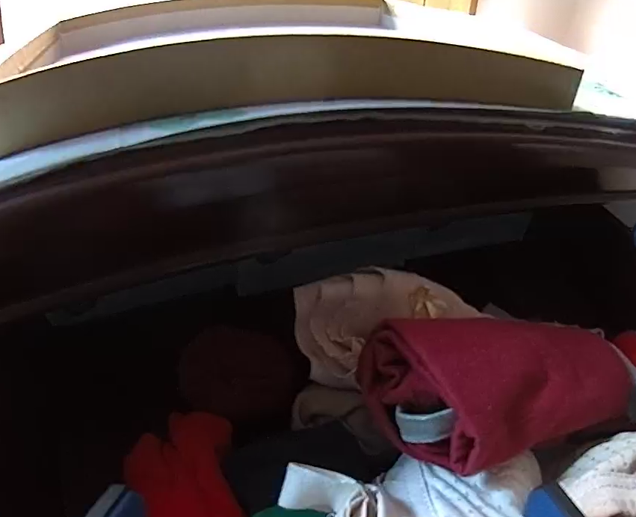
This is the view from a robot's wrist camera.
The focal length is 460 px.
| closer to camera (the shallow cardboard box at pixel (273, 78) vs the surface at (112, 347)) | the shallow cardboard box at pixel (273, 78) |
| dist the rolled maroon underwear at pixel (497, 385) to the surface at (444, 118) | 4.3 in |
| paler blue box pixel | can't see any paler blue box |
| dist the surface at (403, 138) to the surface at (379, 72) | 1.4 in |
